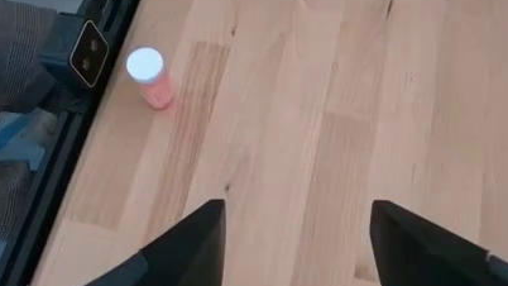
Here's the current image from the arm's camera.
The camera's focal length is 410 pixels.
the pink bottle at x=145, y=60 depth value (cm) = 29.8
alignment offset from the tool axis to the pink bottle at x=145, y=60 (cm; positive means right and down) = [-9.5, -1.0]
